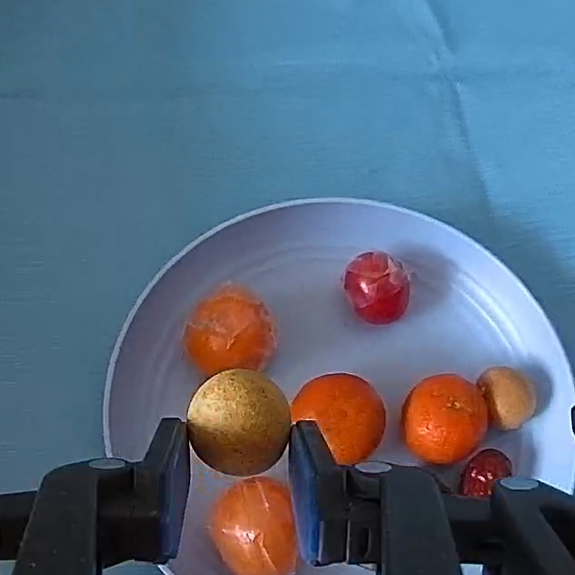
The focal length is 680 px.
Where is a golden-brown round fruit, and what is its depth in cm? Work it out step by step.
Location: (238, 421)
Edges: (239, 369), (239, 476)
Size in the image = 476 - 369 = 107 px
Physical size ~ 2.3 cm
Distance from the camera = focal length * physical size / size in the image = 680 * 2.3 / 107 = 14.6 cm
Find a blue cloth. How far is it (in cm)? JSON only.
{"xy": [171, 138], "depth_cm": 35.2}
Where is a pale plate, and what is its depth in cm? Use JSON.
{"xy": [524, 301], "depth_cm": 28.3}
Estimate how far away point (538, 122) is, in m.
0.368
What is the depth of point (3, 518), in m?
0.091
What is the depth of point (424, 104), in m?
0.372
